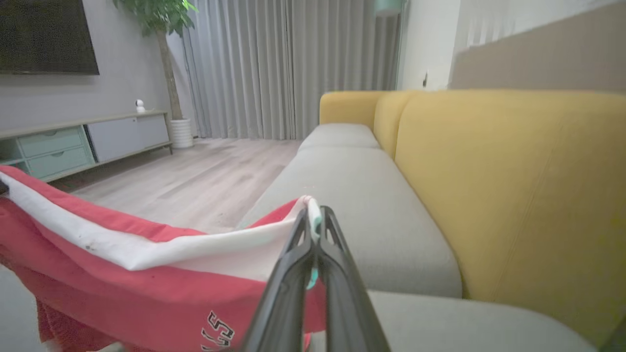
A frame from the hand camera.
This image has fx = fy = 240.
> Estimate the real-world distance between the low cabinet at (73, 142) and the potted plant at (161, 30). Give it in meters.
1.79 m
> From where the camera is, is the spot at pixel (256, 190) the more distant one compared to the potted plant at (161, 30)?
no
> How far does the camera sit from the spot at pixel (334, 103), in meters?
2.64 m
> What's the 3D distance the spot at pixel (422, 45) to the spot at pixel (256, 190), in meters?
1.90 m
